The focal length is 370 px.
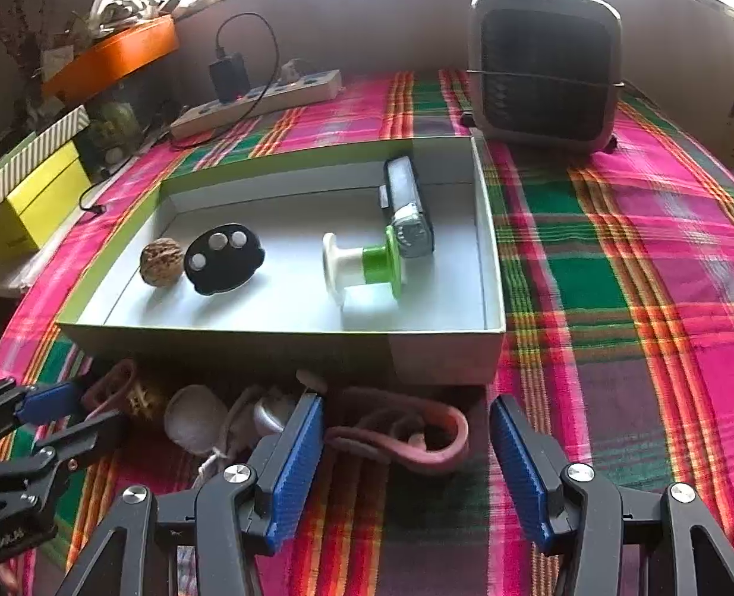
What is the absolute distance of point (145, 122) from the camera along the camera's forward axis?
503mm

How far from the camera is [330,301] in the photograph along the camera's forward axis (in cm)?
17.7

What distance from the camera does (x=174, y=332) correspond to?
0.441 ft

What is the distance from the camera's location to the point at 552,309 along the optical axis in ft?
0.499

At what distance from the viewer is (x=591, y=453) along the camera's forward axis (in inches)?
4.20

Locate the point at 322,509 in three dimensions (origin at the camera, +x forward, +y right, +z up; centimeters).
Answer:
(11.4, -1.7, -7.5)

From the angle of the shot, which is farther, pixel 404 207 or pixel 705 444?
pixel 404 207

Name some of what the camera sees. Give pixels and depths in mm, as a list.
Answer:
- pink looped strap (407, 437): 125 mm
- worktop (674, 297): 140 mm
- green box (287, 345): 128 mm

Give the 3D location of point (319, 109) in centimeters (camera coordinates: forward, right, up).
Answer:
(39.4, -6.1, 22.5)

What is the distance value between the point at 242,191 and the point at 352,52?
0.396 m

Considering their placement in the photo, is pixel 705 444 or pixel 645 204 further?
pixel 645 204

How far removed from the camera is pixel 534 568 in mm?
85

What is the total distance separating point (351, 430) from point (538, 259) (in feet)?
0.410

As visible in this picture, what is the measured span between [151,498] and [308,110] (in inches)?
16.99

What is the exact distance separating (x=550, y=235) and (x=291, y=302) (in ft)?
0.475

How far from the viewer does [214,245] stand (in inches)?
7.42

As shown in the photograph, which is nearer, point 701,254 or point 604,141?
point 701,254

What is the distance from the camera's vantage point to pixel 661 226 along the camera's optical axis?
0.175m
